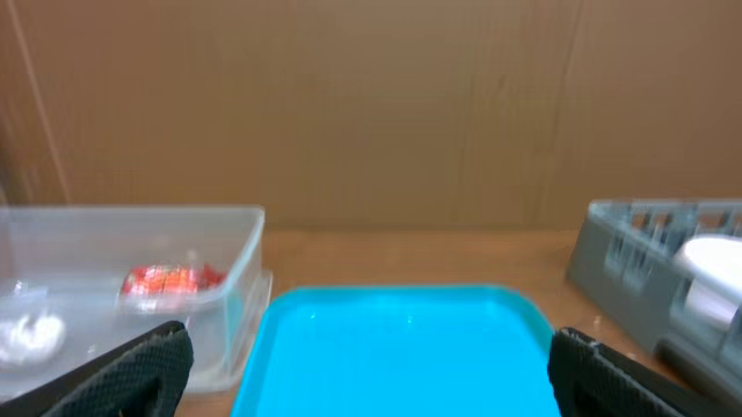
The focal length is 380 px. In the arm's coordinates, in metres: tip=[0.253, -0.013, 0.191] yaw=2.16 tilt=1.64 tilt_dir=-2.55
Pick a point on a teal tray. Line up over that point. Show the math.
Teal tray: at (394, 346)
Spot straight below the gripper: below the picture
Gap right in the picture ≈ 0.030 m
Gap up in the picture ≈ 0.224 m
Picture right, in the arm's axes = (cos(yaw), sin(yaw)) = (cos(2.16), sin(2.16)) = (-0.556, 0.831)
Picture up, in the arm's axes = (-sin(yaw), cos(yaw)) = (-0.831, -0.556)
Move = gap right × picture right + gap up × picture up = 0.030 × (-0.556, 0.831) + 0.224 × (-0.831, -0.556) = (-0.203, -0.100) m
Target = tip + move = (0.253, -0.013) + (-0.203, -0.100) = (0.050, -0.113) m
Length of the move = √((-0.203)² + (-0.100)²) = 0.226 m
Lined up before moving (within 0.02 m)? 0.226 ≥ 0.02, so no
